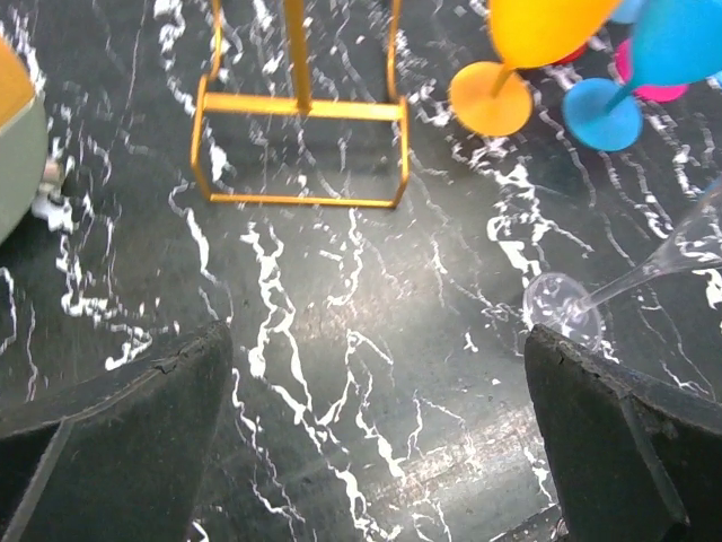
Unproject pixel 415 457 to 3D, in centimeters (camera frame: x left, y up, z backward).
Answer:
(-4.0, -13.5, -34.9)

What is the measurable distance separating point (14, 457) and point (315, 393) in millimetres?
299

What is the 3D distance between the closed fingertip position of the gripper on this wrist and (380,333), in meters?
0.223

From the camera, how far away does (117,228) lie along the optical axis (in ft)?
1.232

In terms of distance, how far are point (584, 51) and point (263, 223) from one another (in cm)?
34.3

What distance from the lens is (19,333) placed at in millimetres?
351

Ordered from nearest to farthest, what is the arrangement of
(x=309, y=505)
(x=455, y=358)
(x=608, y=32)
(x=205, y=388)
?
(x=205, y=388) → (x=309, y=505) → (x=455, y=358) → (x=608, y=32)

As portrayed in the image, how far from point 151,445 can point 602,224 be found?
40.4 cm

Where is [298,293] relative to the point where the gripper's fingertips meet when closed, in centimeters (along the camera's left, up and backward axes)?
(5.2, 0.2, -22.4)

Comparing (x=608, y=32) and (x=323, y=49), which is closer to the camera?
(x=323, y=49)

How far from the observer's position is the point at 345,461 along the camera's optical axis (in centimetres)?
34.5

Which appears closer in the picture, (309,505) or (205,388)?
(205,388)

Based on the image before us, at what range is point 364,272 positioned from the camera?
381 mm

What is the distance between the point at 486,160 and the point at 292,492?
30.3 centimetres

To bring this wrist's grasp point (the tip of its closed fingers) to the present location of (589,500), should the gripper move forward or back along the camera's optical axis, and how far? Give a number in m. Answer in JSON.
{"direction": "back", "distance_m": 0.049}

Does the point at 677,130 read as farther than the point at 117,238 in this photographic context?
Yes

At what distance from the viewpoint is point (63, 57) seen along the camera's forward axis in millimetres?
409

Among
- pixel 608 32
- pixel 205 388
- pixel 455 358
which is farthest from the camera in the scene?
pixel 608 32

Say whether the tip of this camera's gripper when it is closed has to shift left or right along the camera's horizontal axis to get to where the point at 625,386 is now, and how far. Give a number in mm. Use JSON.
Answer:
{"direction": "right", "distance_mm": 46}

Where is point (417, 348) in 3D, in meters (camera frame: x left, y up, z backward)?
(-0.044, -0.059, -0.369)

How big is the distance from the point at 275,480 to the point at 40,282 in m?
0.221

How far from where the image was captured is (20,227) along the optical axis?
370 millimetres

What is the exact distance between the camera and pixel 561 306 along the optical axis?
0.386 m

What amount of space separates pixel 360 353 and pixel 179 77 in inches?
10.73

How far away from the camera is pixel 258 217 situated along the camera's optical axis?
1.267ft

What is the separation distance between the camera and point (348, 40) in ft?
1.426

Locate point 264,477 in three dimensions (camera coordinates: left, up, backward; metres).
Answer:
(0.066, -0.143, -0.339)
